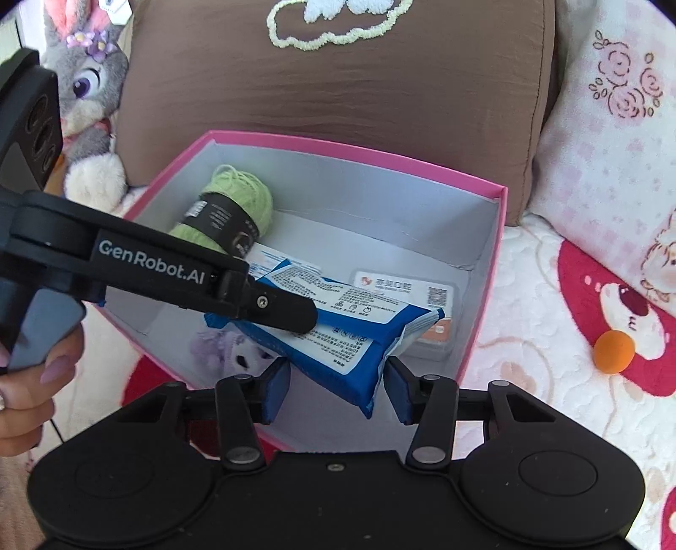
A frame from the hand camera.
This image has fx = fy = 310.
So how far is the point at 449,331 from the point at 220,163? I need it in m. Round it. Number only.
0.28

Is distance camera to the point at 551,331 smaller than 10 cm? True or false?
false

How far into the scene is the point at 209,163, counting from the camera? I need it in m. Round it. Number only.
0.29

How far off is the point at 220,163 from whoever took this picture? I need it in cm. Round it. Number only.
30

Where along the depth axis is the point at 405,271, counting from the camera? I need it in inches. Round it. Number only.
11

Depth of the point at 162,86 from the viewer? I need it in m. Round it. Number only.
0.31

